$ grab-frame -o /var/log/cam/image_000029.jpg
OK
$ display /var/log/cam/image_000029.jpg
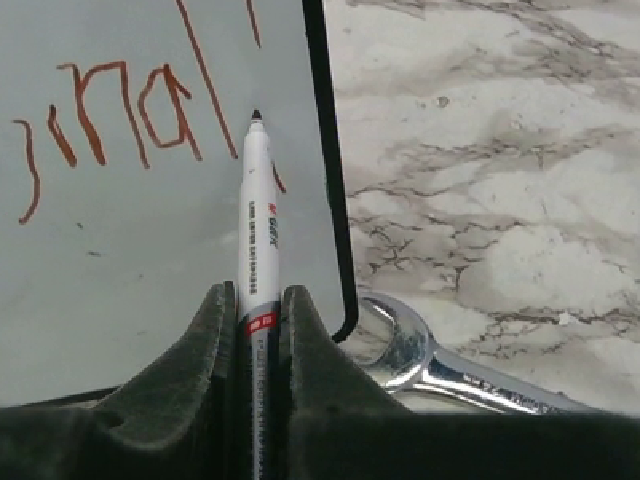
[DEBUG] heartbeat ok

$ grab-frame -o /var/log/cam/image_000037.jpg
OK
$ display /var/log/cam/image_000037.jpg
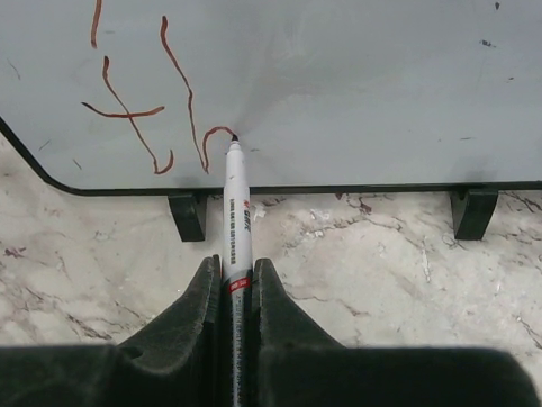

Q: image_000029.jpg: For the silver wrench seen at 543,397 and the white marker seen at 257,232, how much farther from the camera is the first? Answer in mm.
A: 132mm
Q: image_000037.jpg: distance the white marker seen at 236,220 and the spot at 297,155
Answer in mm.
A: 59mm
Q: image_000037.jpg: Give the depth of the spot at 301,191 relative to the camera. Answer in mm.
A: 223mm
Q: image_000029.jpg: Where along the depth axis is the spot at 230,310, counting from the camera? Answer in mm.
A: 126mm
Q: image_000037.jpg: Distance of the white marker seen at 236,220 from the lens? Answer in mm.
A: 152mm
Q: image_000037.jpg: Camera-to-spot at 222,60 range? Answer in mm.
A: 161mm
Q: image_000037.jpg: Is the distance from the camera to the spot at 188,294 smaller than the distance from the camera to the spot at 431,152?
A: Yes
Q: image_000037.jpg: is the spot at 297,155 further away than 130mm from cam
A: Yes
